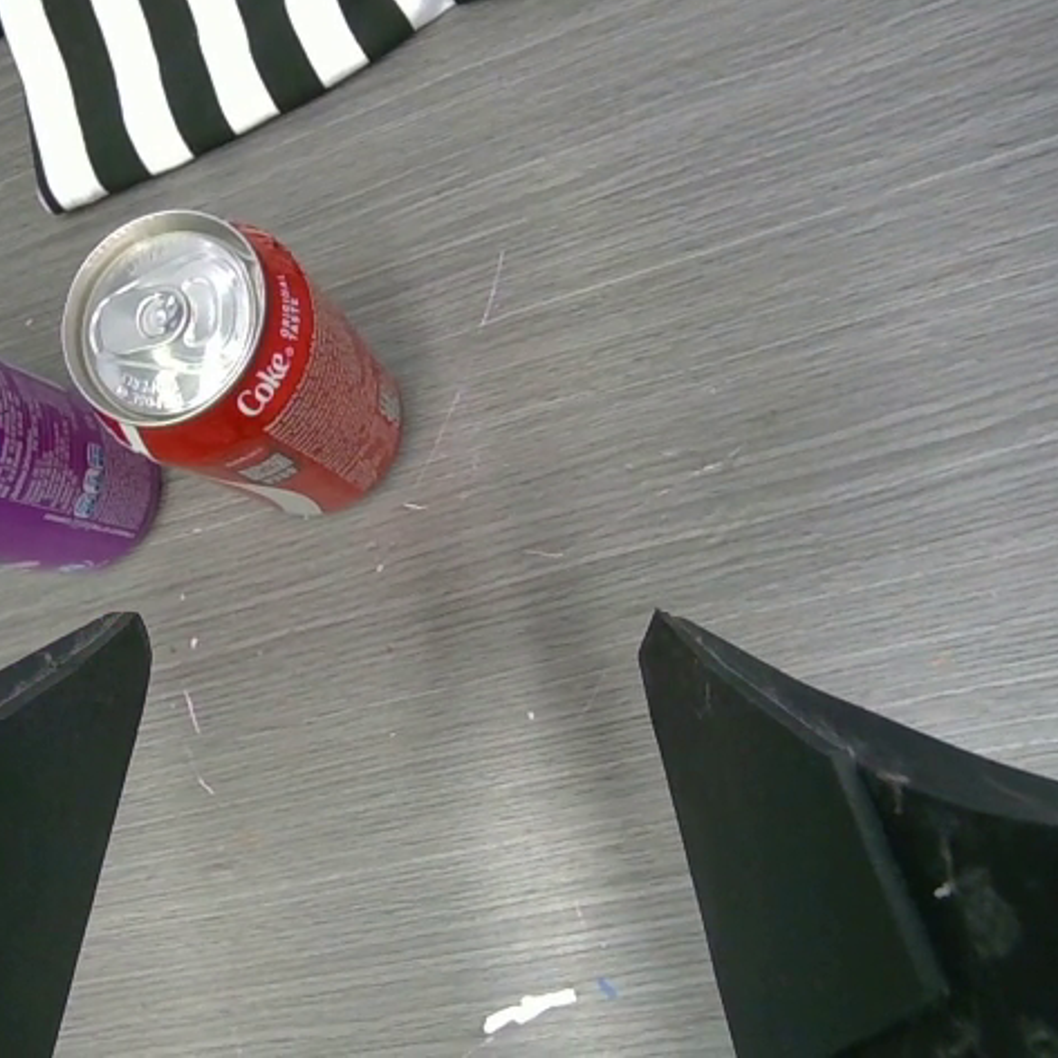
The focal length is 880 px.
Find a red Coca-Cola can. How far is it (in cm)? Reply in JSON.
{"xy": [205, 346], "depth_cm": 20.8}
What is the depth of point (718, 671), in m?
0.116
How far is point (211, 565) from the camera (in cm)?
32.5
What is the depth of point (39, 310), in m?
0.359
